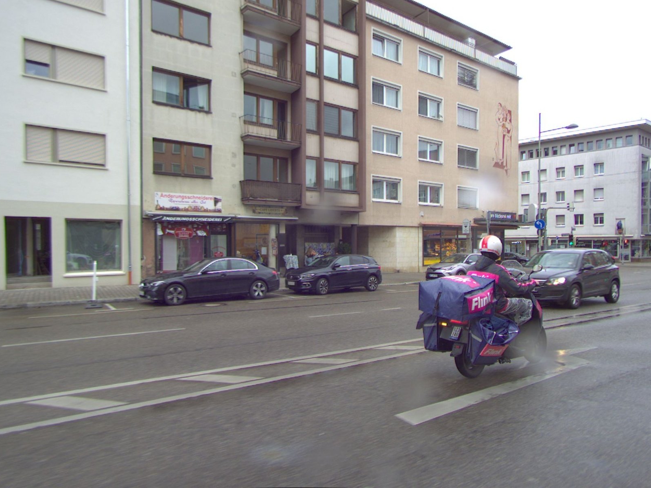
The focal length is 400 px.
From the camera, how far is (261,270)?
550 inches

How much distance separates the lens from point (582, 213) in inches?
2041

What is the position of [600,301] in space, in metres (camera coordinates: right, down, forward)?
(8.14, 1.65, 12.38)

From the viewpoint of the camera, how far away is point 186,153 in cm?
2170

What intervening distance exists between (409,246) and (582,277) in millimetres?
14818

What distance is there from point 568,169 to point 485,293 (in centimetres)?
5687

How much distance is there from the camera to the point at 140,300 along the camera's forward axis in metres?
12.3

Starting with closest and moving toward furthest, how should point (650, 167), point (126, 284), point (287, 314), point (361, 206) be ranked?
point (287, 314) → point (126, 284) → point (361, 206) → point (650, 167)

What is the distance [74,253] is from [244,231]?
11075mm

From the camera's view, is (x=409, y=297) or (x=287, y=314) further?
(x=287, y=314)

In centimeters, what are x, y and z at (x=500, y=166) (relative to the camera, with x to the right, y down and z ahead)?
(1362, -586, 3227)

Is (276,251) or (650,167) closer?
(276,251)

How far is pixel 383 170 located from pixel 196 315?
1780cm

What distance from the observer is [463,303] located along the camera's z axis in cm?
466

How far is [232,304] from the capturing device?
1126 cm

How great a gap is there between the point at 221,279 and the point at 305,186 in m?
9.43

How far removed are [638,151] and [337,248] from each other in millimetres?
45399

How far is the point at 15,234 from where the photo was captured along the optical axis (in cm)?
1495

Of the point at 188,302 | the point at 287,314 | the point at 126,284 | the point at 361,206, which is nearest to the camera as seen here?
the point at 287,314

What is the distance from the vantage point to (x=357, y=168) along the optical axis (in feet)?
75.5

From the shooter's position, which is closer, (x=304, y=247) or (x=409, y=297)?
(x=409, y=297)

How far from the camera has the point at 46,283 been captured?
14.5 meters

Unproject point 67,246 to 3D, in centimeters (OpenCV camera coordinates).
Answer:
(-998, 9, 1496)
